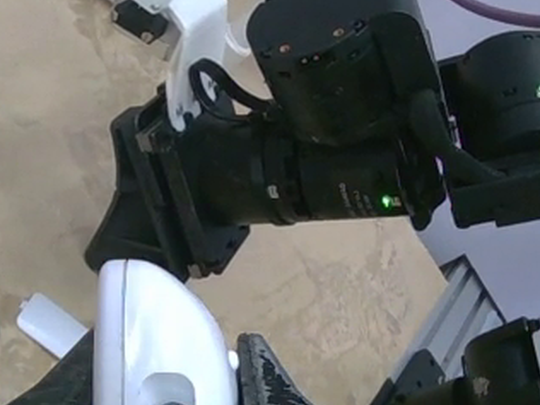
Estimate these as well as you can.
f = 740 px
1. Guess how far the spot at pixel (421, 291) is from the lens. (in inches) Number only.
30.1
2. Work out how far the spot at pixel (77, 387) is from the spot at pixel (421, 291). (in inches) Number only.
27.0
3. Find the depth of the spot at pixel (77, 387). (in inches) Number only.
4.2
4. how far between the spot at pixel (388, 74) and the spot at pixel (272, 400)
(in inches) Number only.
8.5
5. Depth difference? the spot at pixel (388, 74) vs. the spot at pixel (272, 400). (in inches) Number only.
7.7
6. Seen from the camera, which is farther off, the spot at pixel (161, 375) or the spot at pixel (530, 86)?
spot at pixel (530, 86)
7. The spot at pixel (400, 98) and the spot at pixel (530, 86): distance in inches? Number only.
2.2
